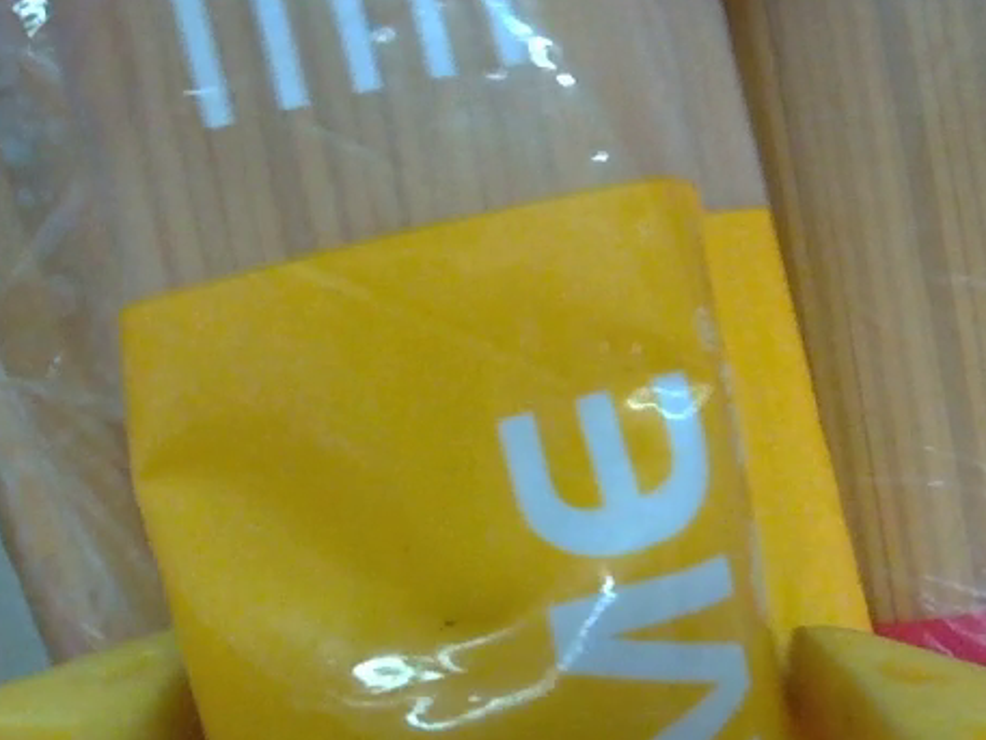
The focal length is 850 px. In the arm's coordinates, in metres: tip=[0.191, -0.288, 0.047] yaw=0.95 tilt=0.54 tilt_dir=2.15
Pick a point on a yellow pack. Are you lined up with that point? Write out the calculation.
Yellow pack: pixel (441, 486)
Going straight down, the gripper lands at: (514, 675)
Error right in the image ≈ -0.012 m
Error up in the image ≈ 0.024 m
Image right, in the arm's axes = (cos(yaw), sin(yaw)) = (cos(0.95), sin(0.95)) = (0.582, 0.813)
Image up, in the arm's axes = (-sin(yaw), cos(yaw)) = (-0.813, 0.582)
Move = error right × image right + error up × image up = -0.012 × (0.582, 0.813) + 0.024 × (-0.813, 0.582) = (-0.026, 0.004) m
Goal = tip + move = (0.191, -0.288) + (-0.026, 0.004) = (0.165, -0.284) m
Distance to move = √((-0.026)² + 0.004²) = 0.026 m
Lined up (within 0.02 m)? 0.026 ≥ 0.02, so no
